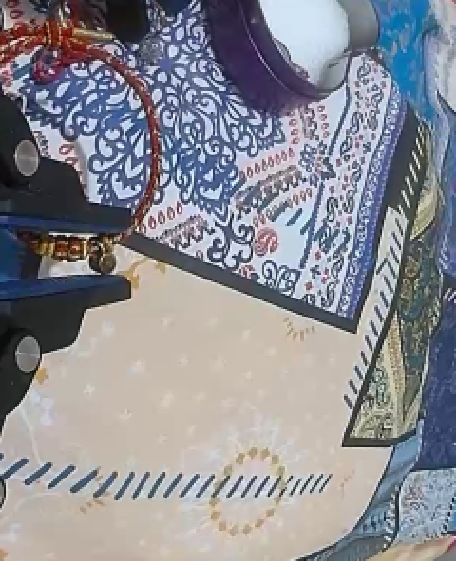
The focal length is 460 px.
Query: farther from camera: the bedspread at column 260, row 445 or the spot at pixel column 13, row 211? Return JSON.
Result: {"value": "bedspread at column 260, row 445"}
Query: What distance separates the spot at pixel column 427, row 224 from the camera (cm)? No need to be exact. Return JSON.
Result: {"value_cm": 31}
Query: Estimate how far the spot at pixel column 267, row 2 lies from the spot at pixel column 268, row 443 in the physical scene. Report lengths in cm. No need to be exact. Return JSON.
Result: {"value_cm": 23}
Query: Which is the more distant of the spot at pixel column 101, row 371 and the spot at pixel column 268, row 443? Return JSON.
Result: {"value": "spot at pixel column 268, row 443"}
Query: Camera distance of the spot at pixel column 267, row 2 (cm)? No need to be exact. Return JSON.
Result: {"value_cm": 19}
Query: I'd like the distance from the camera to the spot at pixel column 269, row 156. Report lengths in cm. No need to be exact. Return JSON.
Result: {"value_cm": 22}
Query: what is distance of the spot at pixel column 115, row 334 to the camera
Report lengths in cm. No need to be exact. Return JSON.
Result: {"value_cm": 18}
